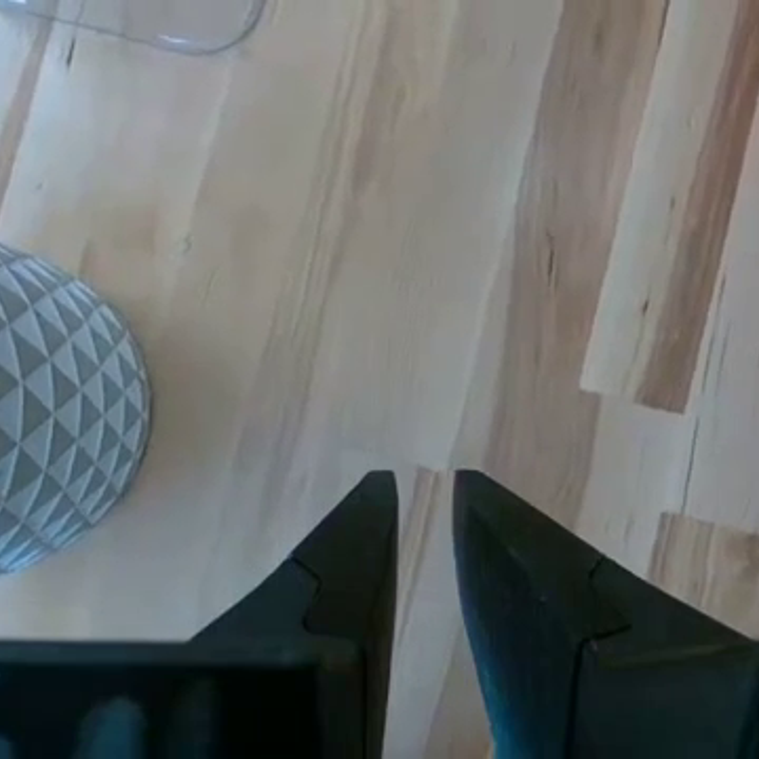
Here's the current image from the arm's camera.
Prompt: What's the z-distance of the white patterned pot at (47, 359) from the camera?
Response: Around 20.9 cm.

Prompt: What's the lateral misalignment of the white patterned pot relative to the jaws?
Response: Left by 10.9 cm.

